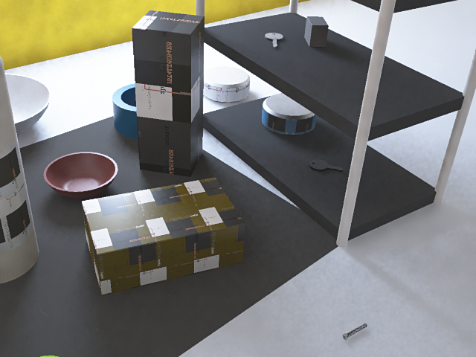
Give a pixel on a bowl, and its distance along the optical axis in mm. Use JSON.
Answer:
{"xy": [80, 174], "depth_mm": 796}

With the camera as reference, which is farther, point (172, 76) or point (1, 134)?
point (172, 76)

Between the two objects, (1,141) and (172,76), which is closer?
(1,141)

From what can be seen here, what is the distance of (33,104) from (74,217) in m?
0.289

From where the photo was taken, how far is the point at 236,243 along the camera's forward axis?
65.1 centimetres

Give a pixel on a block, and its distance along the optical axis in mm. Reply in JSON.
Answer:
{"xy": [316, 31], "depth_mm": 797}

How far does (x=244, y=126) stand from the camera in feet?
2.970

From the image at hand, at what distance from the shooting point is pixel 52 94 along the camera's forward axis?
3.284ft

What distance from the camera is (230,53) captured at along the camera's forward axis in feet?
2.625

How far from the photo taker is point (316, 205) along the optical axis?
74.2 cm

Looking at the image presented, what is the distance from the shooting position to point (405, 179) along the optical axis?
802mm

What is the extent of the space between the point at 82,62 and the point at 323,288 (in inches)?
27.82

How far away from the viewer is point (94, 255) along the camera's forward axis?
0.614m

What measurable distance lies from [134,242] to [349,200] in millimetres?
246

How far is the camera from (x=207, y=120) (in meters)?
0.916

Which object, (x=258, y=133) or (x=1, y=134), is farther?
(x=258, y=133)

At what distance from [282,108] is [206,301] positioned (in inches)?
14.61

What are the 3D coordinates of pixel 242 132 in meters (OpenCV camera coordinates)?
(0.006, -0.070, 0.888)

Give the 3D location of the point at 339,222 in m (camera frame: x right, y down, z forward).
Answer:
(0.125, 0.054, 0.715)
